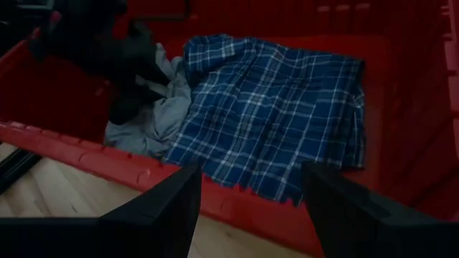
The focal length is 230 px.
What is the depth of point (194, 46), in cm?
43.2
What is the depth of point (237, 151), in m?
0.355
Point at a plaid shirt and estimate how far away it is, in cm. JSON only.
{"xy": [279, 114], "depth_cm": 35.8}
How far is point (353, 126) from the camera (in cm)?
32.5
